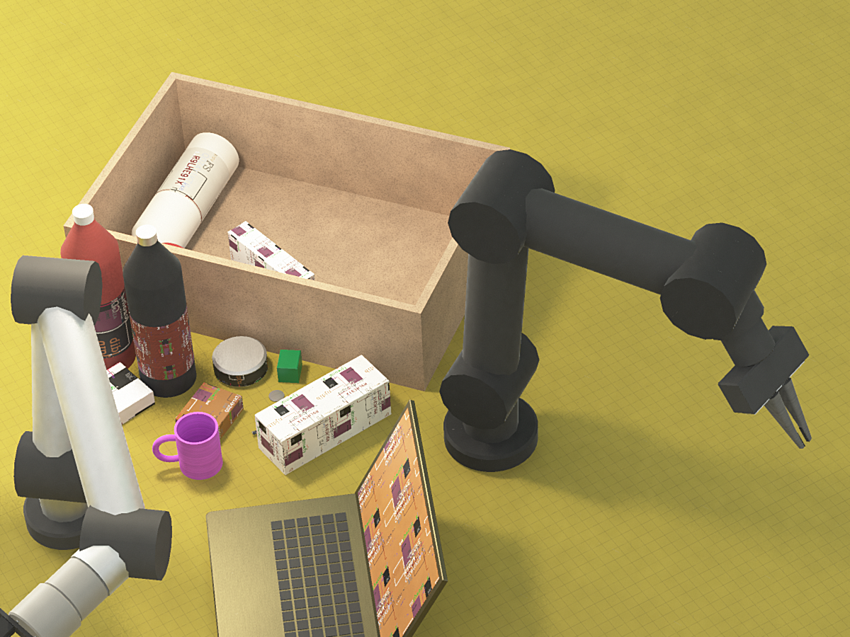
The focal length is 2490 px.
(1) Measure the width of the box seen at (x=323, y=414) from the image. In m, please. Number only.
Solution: 0.10
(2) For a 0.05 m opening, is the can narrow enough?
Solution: no
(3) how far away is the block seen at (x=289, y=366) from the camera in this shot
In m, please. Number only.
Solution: 3.86
